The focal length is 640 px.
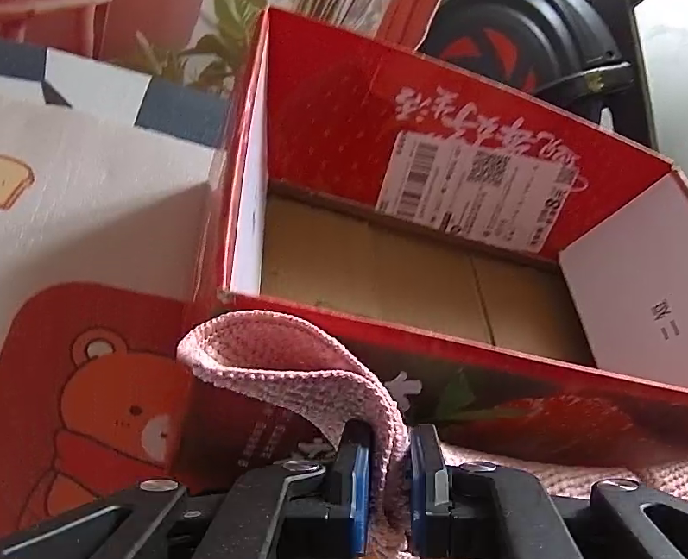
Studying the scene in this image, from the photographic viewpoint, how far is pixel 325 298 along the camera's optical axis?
0.38 metres

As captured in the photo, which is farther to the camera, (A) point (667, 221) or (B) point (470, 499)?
(A) point (667, 221)

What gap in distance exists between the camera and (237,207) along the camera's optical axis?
0.21 m

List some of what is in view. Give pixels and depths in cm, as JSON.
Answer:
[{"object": "pink knitted cloth", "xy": [302, 369], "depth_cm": 15.0}, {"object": "open red strawberry box", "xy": [457, 184], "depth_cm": 42.4}]

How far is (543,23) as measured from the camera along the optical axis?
106.3 centimetres

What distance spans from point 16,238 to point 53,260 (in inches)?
1.06

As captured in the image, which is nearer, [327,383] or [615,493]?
[615,493]

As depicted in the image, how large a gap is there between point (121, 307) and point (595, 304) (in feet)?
1.00

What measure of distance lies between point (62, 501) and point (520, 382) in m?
0.19

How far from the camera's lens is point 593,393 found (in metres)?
0.22

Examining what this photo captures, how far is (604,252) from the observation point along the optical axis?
43.6 centimetres

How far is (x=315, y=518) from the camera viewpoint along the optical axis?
9.5cm

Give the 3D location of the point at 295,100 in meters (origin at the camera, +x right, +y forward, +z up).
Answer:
(-0.030, 0.379, 0.108)

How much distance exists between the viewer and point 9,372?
0.27m

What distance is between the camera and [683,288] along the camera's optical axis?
0.37 m

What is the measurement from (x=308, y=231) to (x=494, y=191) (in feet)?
0.42

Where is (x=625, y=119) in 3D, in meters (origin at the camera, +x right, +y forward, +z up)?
(0.473, 0.996, 0.274)

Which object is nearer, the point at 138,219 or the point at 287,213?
the point at 138,219
